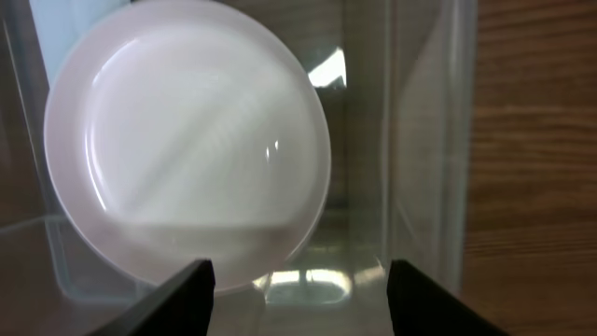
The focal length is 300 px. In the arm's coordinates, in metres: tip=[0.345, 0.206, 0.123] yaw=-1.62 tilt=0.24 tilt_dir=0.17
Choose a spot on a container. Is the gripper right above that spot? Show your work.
Container: pixel (384, 50)
Going straight down, the gripper lands at: (305, 185)
Gap right in the image: about 0.052 m
Gap up in the image: about 0.091 m
Image right, in the arm's axes = (cos(yaw), sin(yaw)) = (cos(-1.62), sin(-1.62)) = (-0.049, -0.999)
Image up, in the arm's axes = (-sin(yaw), cos(yaw)) = (0.999, -0.049)
Move = gap right * image right + gap up * image up = 0.052 * (-0.049, -0.999) + 0.091 * (0.999, -0.049) = (0.088, -0.056) m
New position = tip + move = (0.345, 0.206) + (0.088, -0.056) = (0.433, 0.150) m
Distance to move = sqrt(0.088^2 + (-0.056)^2) = 0.104 m
Lined up (within 0.02 m)? 0.104 >= 0.02, so no
